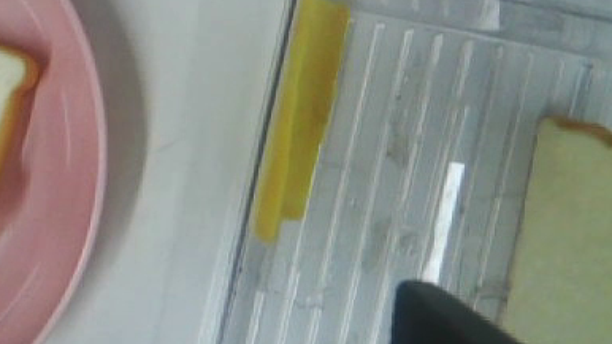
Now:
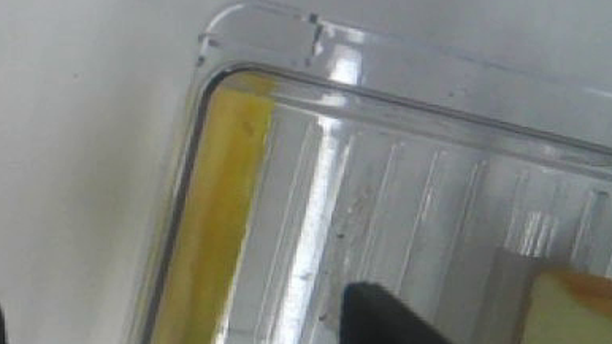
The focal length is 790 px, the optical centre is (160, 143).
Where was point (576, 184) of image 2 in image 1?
[570, 60]
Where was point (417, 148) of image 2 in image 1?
[451, 39]
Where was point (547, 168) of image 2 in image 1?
[547, 50]
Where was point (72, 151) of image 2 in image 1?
[219, 47]
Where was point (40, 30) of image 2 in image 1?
out of view
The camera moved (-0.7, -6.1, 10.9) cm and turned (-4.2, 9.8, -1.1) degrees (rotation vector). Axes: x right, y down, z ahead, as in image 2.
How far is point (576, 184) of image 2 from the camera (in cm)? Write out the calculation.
In image 1: (570, 60)
Lens distortion: small
Corrected for the turn = (570, 60) rotated by (4.2, -9.8, 1.1) degrees = (416, 15)
Disparity in y = 15 - 184 = -169 px
Pixels from centre = 15 - 143 = -128 px
Depth = (focal length * move down - pixels from centre * move ahead) / disparity = (790 * (-6.1) - (-128) * 10.9) / (-169) = (-4819 - (-1395.2)) / (-169) = -3423.8 / (-169) = 20.3 cm
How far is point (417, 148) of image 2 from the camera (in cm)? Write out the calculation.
In image 1: (451, 39)
Lens distortion: small
Corrected for the turn = (451, 39) rotated by (4.2, -9.8, 1.1) degrees = (310, -10)
Disparity in y = -10 - 148 = -158 px
Pixels from centre = -10 - 143 = -153 px
Depth = (focal length * move down - pixels from centre * move ahead) / disparity = (790 * (-6.1) - (-153) * 10.9) / (-158) = (-4819 - (-1667.7)) / (-158) = -3151.3 / (-158) = 19.9 cm
